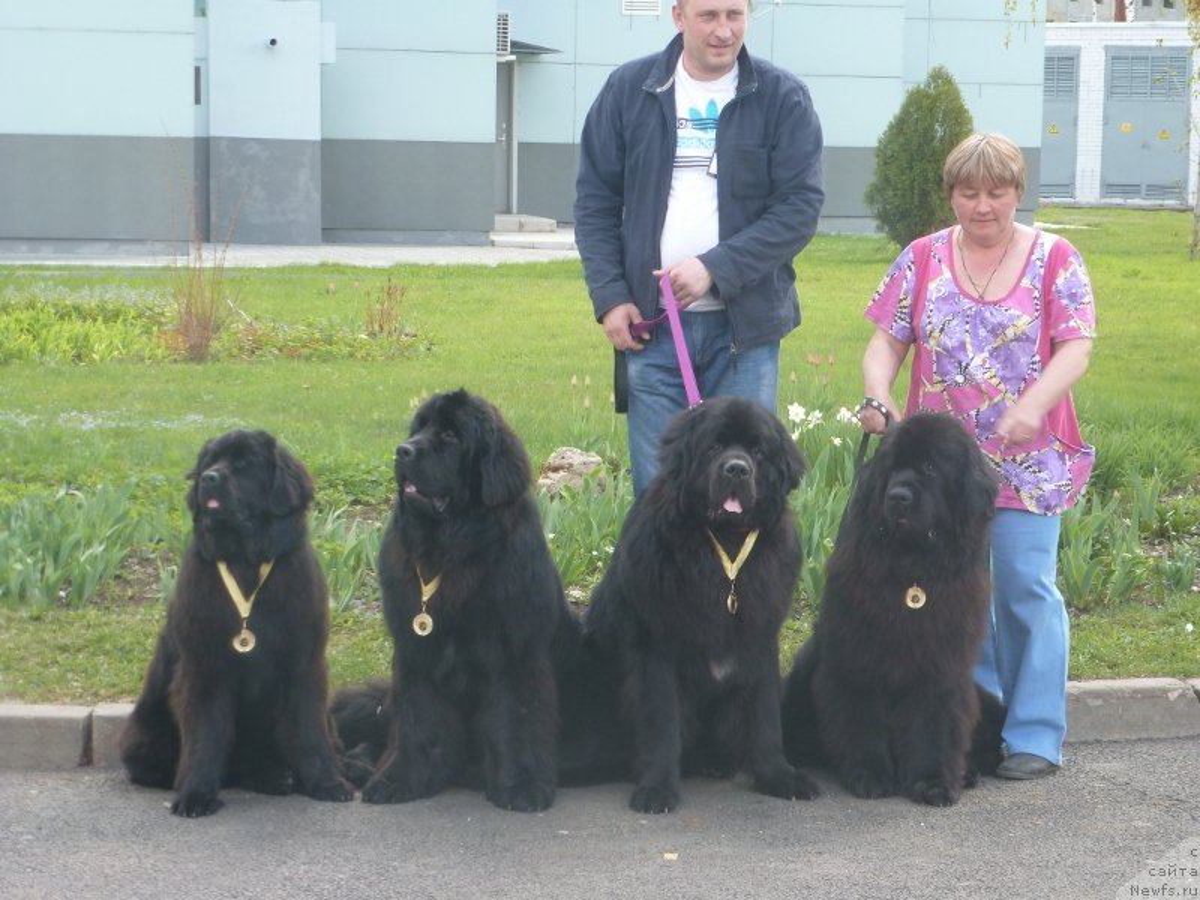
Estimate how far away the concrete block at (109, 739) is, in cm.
610.9
